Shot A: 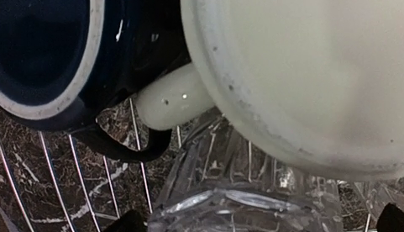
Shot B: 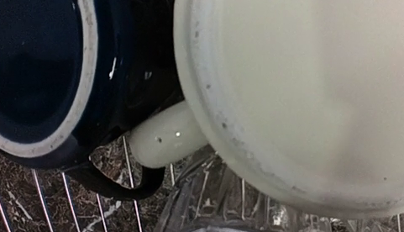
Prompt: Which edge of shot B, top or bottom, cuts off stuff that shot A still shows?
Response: Bottom

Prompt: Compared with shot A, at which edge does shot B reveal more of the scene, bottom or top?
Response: Top

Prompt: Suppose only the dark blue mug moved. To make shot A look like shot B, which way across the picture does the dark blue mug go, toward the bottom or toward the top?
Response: Toward the bottom

